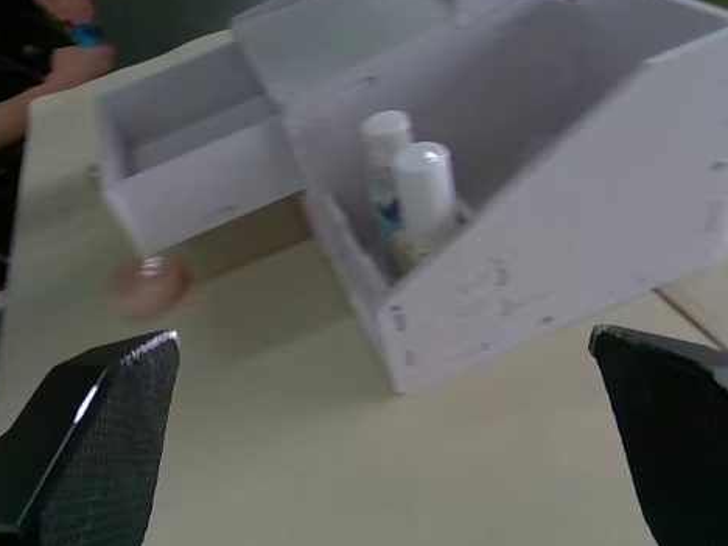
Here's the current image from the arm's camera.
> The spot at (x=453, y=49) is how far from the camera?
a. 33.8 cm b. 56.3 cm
a
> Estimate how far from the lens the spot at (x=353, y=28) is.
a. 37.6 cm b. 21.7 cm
a
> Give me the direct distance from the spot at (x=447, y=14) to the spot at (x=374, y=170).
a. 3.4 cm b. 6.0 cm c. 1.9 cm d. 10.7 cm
d
